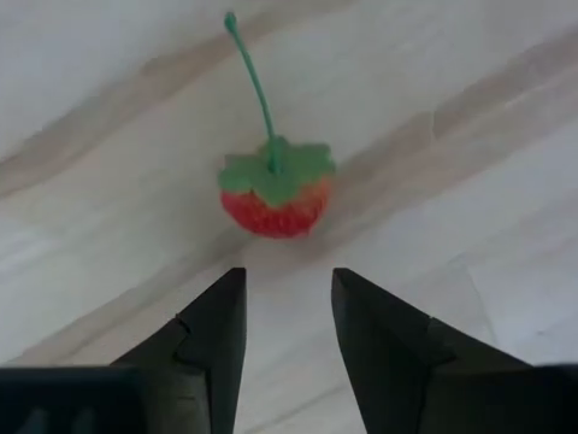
lens-to-point at (x=306, y=37) distance: 9.4 cm
range the point at (x=224, y=124) to the point at (x=306, y=37): 2.9 cm
distance between the point at (x=420, y=152) and the point at (x=218, y=115): 5.6 cm
the point at (x=420, y=152) distance from viewpoint: 11.1 cm
spatial distance the point at (x=295, y=308) to the point at (x=344, y=338): 2.8 cm
camera-nearest of the point at (x=295, y=308) and the point at (x=218, y=115): The point at (x=218, y=115)
